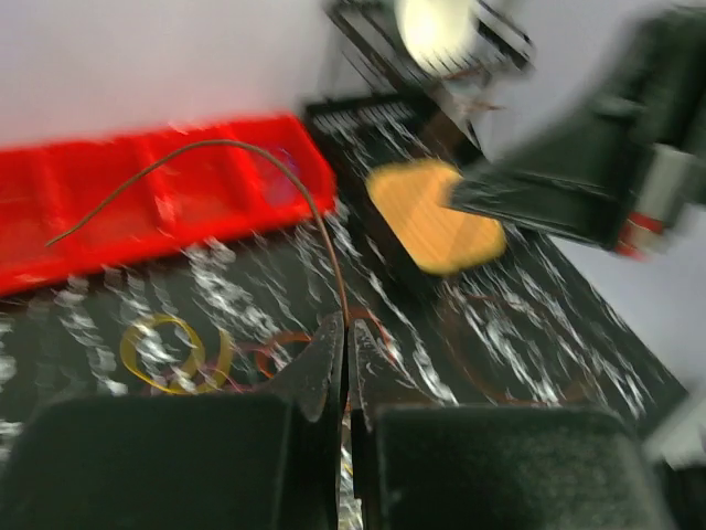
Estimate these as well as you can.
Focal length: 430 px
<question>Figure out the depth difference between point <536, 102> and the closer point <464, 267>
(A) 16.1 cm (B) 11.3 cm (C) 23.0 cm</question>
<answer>B</answer>
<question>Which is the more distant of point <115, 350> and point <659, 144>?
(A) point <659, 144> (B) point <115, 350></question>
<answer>B</answer>
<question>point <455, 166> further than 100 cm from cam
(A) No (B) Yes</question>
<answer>A</answer>
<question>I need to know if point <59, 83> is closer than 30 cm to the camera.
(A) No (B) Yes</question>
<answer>A</answer>
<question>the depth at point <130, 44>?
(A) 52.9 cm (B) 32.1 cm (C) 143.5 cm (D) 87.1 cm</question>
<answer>A</answer>
